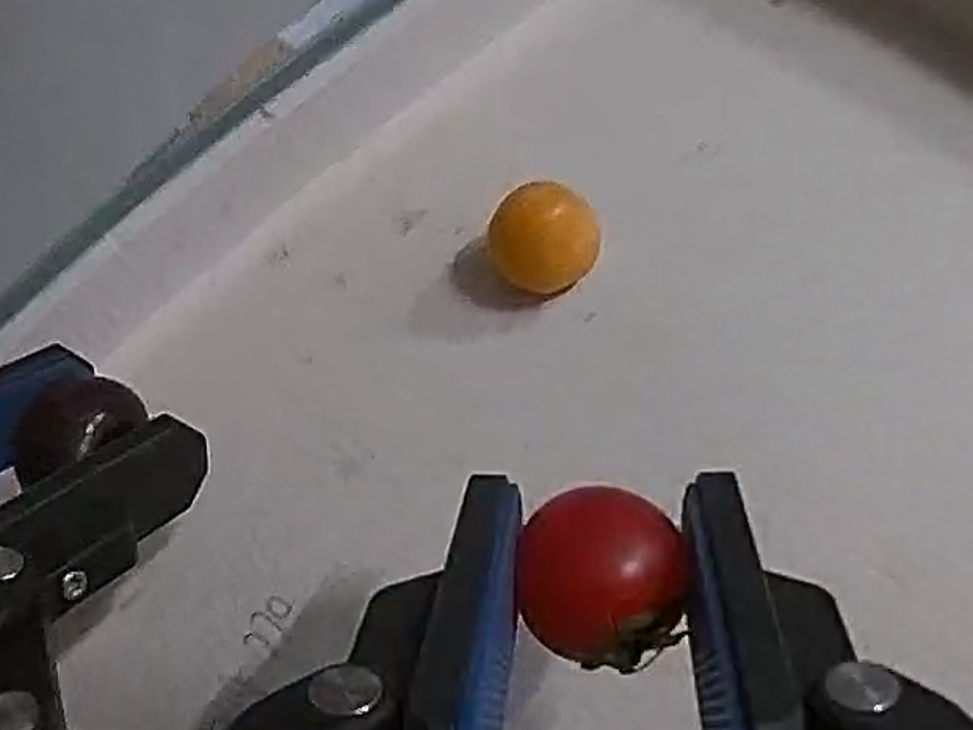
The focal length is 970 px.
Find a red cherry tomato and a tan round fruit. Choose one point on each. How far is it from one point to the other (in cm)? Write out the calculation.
Red cherry tomato: pixel (597, 556), depth ≈ 11.0 cm
Tan round fruit: pixel (544, 232), depth ≈ 18.8 cm
Difference in the image plane ≈ 4.2 cm
Depth difference = 18.8 − 11.0 = 7.8 cm
Straight-line distance = √(difference in the image plane² + depth difference²) = √(4.2² + 7.8²) = 8.9 cm
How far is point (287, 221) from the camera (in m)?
0.22
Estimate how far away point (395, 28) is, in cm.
22.1
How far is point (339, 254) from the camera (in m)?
0.21
